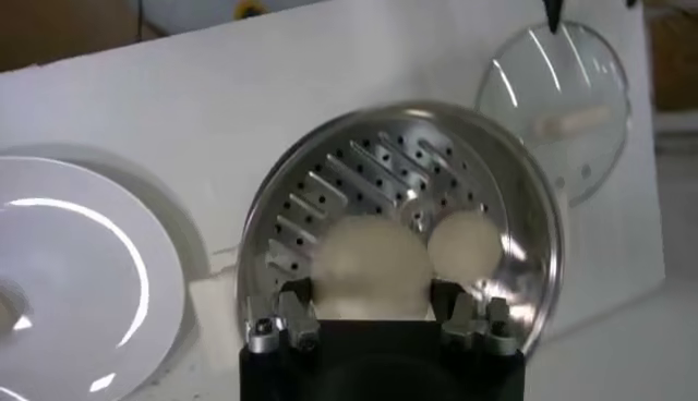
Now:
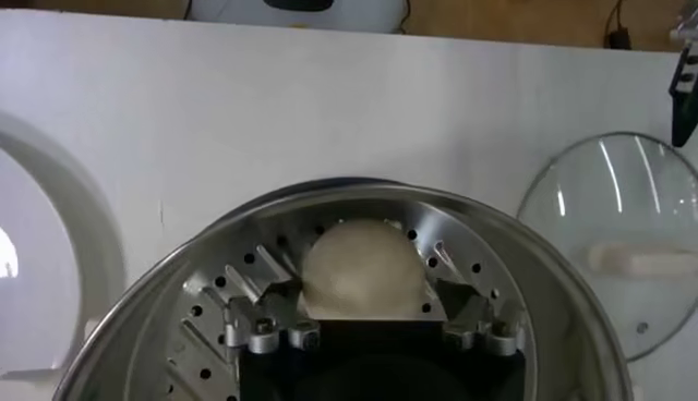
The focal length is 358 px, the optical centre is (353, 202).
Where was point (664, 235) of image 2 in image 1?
[591, 97]
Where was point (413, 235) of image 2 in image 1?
[401, 140]
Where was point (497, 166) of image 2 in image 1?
[452, 76]
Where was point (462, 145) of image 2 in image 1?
[421, 66]
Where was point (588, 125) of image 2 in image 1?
[516, 24]
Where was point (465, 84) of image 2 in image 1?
[411, 16]
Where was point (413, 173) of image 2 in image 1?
[389, 99]
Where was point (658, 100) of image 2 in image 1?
out of view
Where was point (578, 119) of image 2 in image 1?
[507, 21]
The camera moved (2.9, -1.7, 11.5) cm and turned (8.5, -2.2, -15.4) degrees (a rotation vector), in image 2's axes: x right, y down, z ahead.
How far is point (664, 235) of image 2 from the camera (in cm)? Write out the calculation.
In image 1: (591, 97)
Lens distortion: small
Corrected for the turn = (591, 97) rotated by (-8.5, 2.2, 15.4) degrees = (619, 218)
Shift in x = 619 - 664 = -45 px
Pixels from centre = 619 - 353 = 266 px
Depth = (focal length * move right - pixels from centre * move ahead) / shift = (358 * 2.9 - 266 * 11.5) / (-45) = (1038.2 - 3059) / (-45) = -2020.8 / (-45) = 44.9 cm
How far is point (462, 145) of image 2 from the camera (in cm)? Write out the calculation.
In image 1: (421, 66)
Lens distortion: small
Corrected for the turn = (421, 66) rotated by (-8.5, 2.2, 15.4) degrees = (458, 146)
Shift in x = 458 - 462 = -4 px, too small to triangulate
Depth ≈ 39.9 cm
